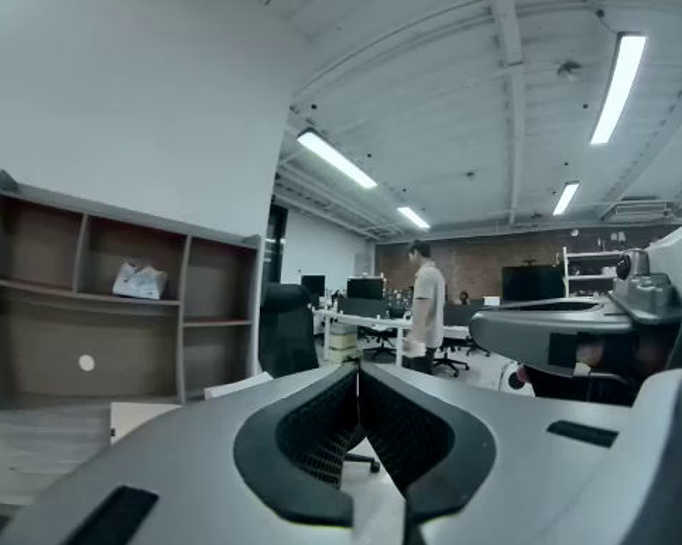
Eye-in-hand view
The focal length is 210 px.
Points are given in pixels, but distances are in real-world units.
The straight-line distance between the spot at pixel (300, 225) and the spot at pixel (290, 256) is 27.4 inches.
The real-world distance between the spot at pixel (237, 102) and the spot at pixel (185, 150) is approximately 14.6 inches.
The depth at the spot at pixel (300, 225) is 169.3 inches.
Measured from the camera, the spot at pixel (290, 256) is 162.5 inches away.
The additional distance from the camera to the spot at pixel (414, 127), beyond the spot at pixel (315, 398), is 73.0 inches.
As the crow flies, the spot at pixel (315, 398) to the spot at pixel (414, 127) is 101.7 inches.
